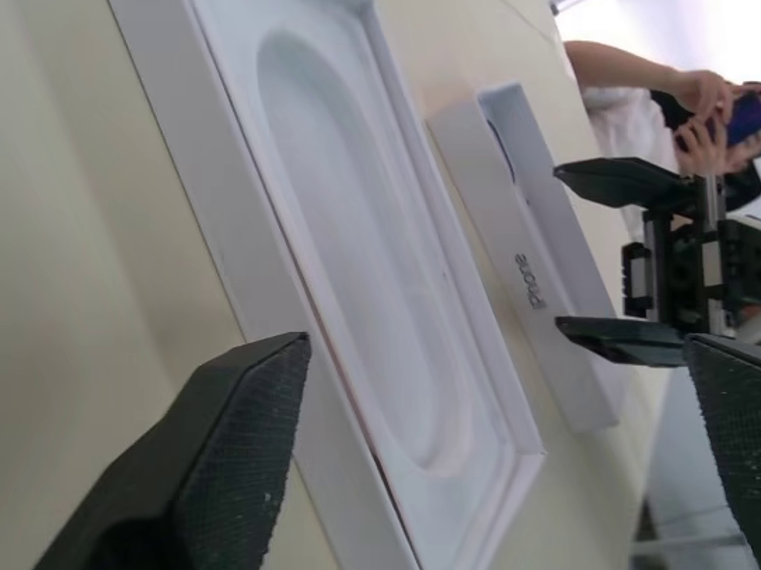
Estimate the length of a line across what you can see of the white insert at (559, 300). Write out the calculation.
Real span ≈ 19.0 cm
Endpoints: (472, 98), (613, 424)
Span in pixels = √((613 − 472)² + (424 − 98)²) = 355 px
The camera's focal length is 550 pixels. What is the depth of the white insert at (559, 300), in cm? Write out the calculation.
Depth = focal length × real span / span in pixels = 550 × 19.0 / 355 = 29.4 cm
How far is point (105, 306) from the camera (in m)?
0.112
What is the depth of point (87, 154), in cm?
11.9
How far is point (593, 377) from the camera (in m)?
0.297
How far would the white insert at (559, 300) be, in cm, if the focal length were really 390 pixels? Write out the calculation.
Depth = focal length × real span / span in pixels = 390 × 19.0 / 355 = 20.9 cm
